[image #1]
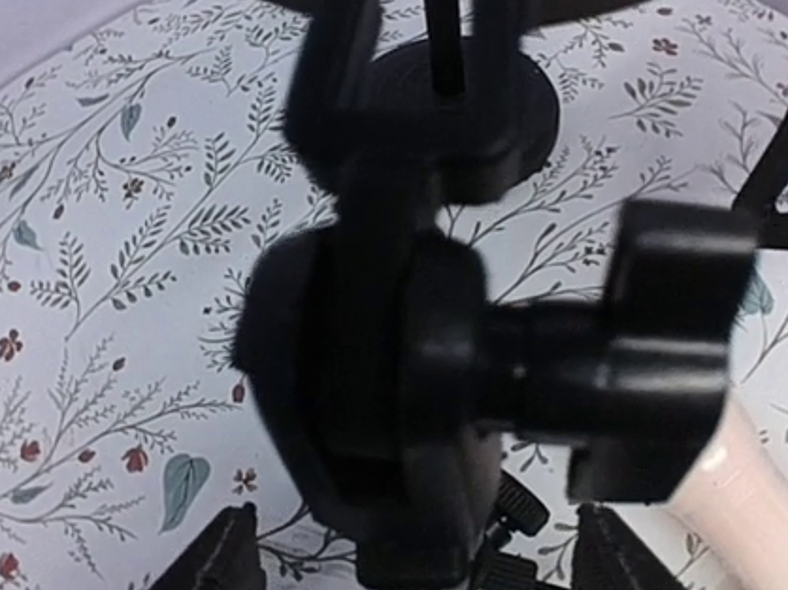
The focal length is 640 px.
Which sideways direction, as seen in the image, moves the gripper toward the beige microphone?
right
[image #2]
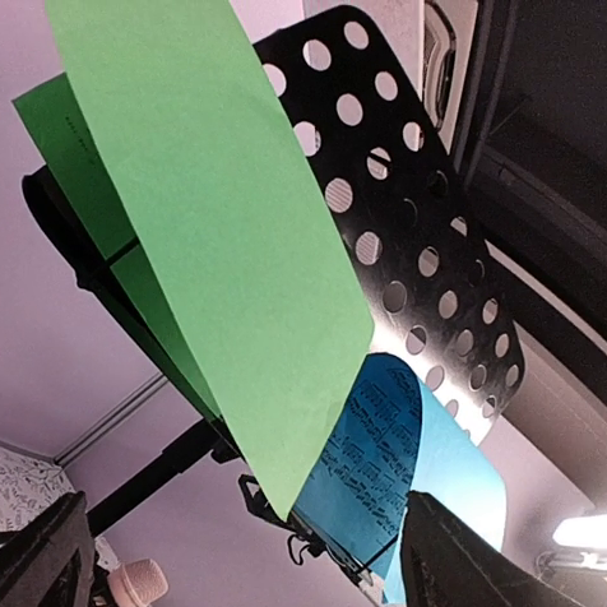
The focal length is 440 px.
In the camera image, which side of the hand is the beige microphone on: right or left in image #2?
left
